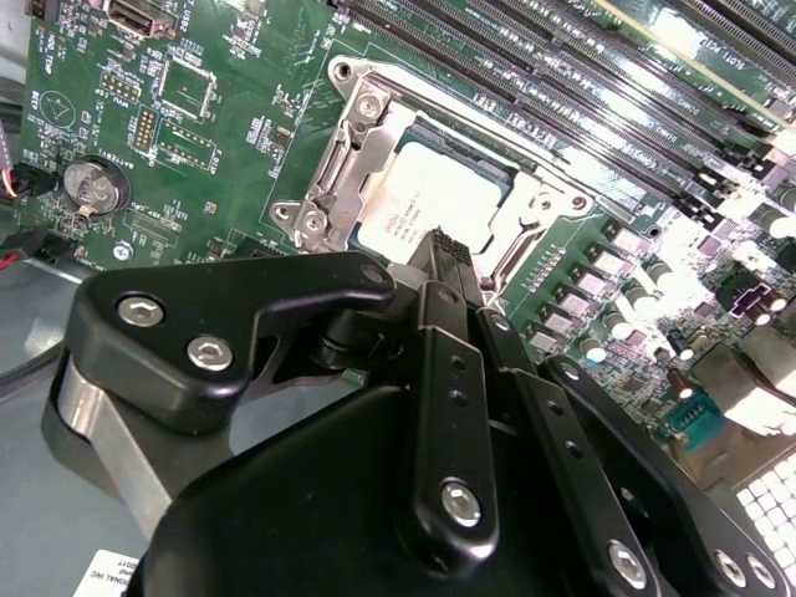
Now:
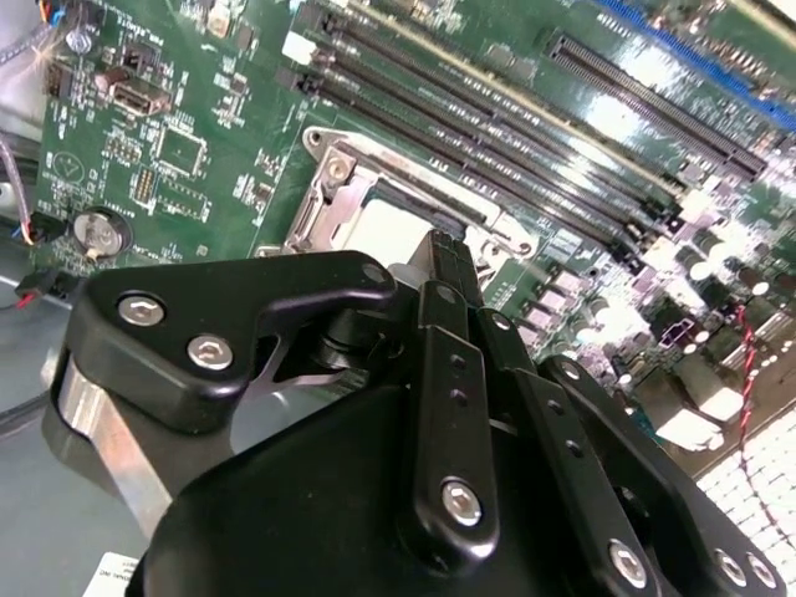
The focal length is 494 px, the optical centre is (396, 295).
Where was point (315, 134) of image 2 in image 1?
[342, 67]
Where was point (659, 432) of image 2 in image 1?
[727, 414]
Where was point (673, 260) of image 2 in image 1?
[747, 218]
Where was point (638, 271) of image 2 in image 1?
[713, 226]
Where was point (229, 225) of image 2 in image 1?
[241, 177]
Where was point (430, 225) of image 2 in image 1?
[474, 174]
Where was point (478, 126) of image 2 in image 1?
[532, 54]
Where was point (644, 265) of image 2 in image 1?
[721, 218]
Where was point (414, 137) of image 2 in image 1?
[459, 67]
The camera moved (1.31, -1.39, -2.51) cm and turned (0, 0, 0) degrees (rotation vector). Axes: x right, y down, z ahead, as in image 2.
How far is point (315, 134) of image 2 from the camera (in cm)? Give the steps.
Same point in image 1: (342, 67)
Lens distortion: small
Without the rotation = (342, 67) rotated by (0, 0, 0) degrees = (342, 67)
Parallax in y = 67 - 134 = -67 px
Pixels from centre = 67 - 295 = -228 px
Depth = (focal length * move down - pixels from centre * move ahead) / parallax = (494 * (-1.39) - (-228) * (-2.51)) / (-67) = (-686.66 - 572.28) / (-67) = -1258.94 / (-67) = 18.8 cm
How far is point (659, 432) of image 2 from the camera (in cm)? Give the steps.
Same point in image 1: (727, 414)
Lens distortion: small
Without the rotation = (727, 414) rotated by (0, 0, 0) degrees = (727, 414)
Parallax in x = 727 - 659 = 68 px
Pixels from centre = 727 - 396 = 331 px
Depth = (focal length * move right - pixels from centre * move ahead) / parallax = (494 * 1.31 - 331 * (-2.51)) / 68 = (647.14 - (-830.81)) / 68 = 1477.95 / 68 = 21.7 cm
